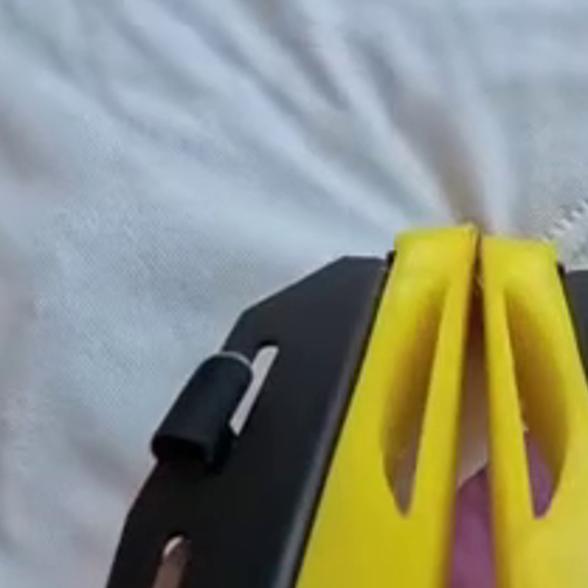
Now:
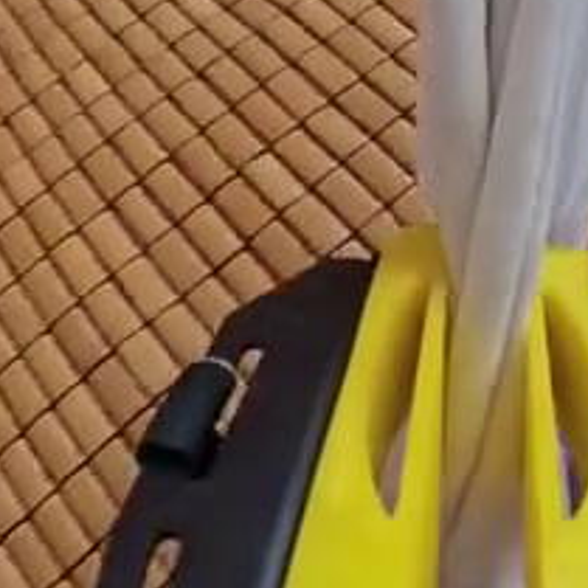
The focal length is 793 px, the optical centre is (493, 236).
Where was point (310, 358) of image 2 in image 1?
on the gripper
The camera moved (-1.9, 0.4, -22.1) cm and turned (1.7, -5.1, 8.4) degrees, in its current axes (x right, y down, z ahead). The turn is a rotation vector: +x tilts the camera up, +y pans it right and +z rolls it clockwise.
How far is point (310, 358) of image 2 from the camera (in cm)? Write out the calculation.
In image 1: it moves with the camera, so can't triangulate
Depth by eye ≈ 9.5 cm
